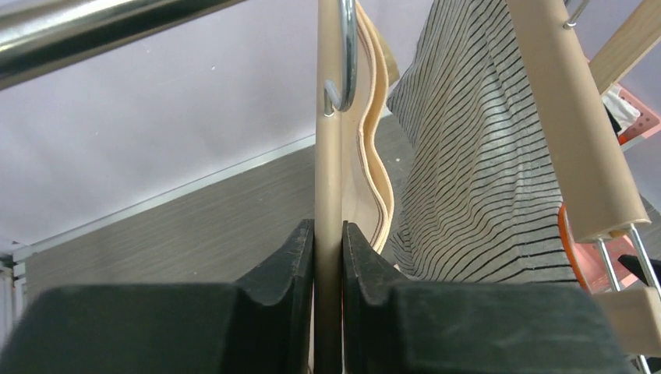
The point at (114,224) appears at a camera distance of 627 millimeters.
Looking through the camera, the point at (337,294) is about 114 millimeters away.
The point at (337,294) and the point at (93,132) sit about 522 millimeters from each other.
